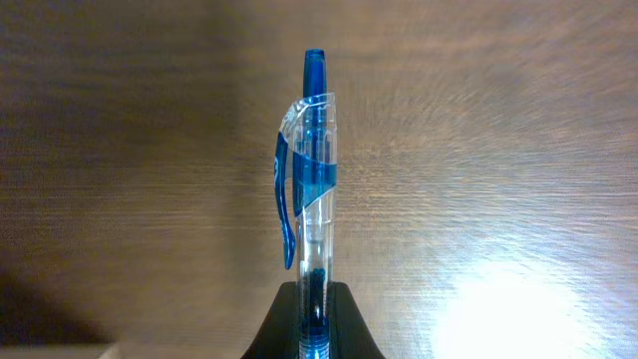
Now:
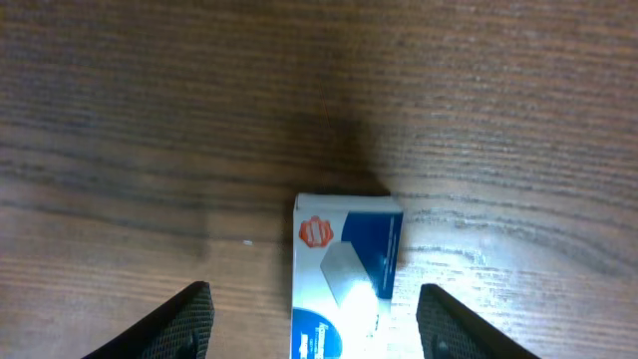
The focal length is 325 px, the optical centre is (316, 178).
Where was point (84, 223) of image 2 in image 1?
out of view
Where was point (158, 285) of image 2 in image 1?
out of view
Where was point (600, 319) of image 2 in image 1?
out of view
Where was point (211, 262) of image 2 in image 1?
out of view
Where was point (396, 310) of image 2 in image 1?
out of view
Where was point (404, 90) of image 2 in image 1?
out of view
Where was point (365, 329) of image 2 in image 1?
out of view
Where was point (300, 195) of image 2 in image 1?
out of view
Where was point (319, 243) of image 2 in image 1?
out of view
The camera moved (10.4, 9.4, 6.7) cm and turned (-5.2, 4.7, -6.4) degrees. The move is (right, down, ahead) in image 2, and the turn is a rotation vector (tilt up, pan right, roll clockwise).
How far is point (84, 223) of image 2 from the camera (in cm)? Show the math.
In image 1: out of view, so can't triangulate
Depth ≈ 10.8 cm
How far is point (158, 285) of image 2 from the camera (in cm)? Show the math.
In image 1: out of view, so can't triangulate
Depth ≈ 11.3 cm
